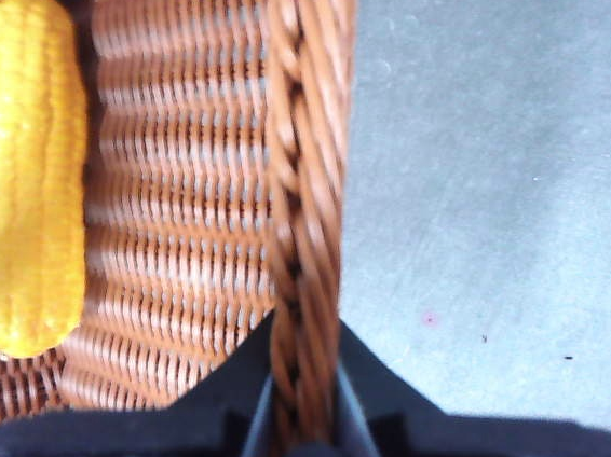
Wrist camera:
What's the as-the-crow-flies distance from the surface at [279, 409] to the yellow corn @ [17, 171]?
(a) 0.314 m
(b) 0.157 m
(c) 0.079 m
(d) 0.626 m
b
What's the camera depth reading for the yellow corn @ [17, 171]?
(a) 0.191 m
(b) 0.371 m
a
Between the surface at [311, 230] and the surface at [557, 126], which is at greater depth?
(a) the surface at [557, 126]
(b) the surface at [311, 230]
a
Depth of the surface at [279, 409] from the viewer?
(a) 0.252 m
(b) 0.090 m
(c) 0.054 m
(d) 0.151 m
b
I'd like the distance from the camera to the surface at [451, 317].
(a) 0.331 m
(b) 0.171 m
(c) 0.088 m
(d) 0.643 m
a
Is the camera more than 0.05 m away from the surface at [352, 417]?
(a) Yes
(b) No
a
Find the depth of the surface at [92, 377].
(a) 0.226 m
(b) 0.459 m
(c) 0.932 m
a
